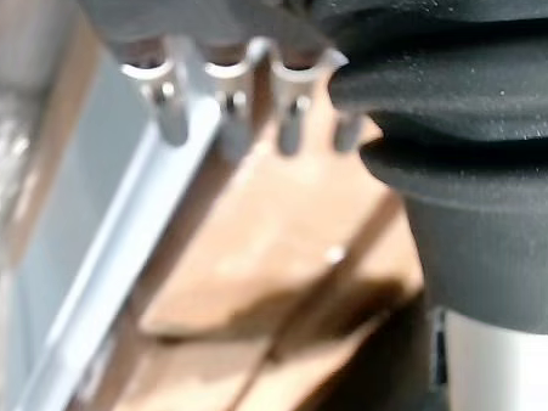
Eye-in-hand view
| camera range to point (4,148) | 620mm |
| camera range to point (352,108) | 70mm |
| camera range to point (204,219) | 193mm |
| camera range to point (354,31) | 65mm |
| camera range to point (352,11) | 62mm |
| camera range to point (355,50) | 68mm |
